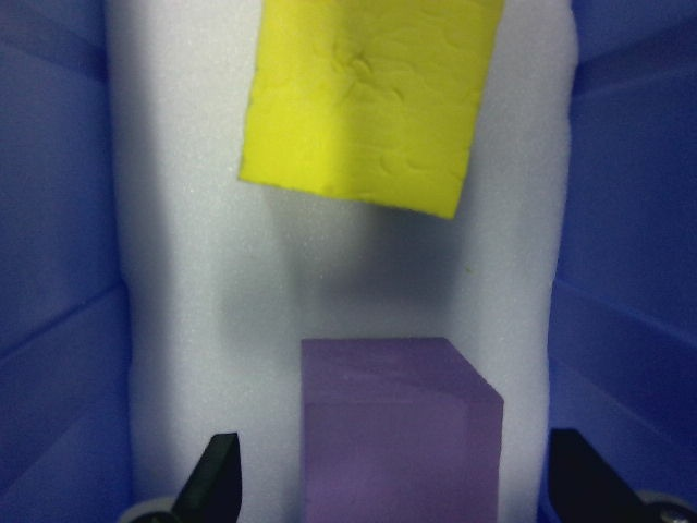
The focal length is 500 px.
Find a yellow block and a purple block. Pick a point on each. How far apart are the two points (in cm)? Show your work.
Yellow block: pixel (367, 100), depth ~ 12.9 cm
Purple block: pixel (402, 426), depth ~ 14.6 cm
Difference in the image plane ~ 8.9 cm
Depth difference = 14.6 - 12.9 = 1.7 cm
Distance = sqrt(difference in the image plane**2 + depth difference**2) = sqrt(8.9**2 + 1.7**2) = 9.1 cm
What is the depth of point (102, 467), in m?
0.17
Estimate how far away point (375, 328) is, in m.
0.20
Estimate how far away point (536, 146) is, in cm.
19.2
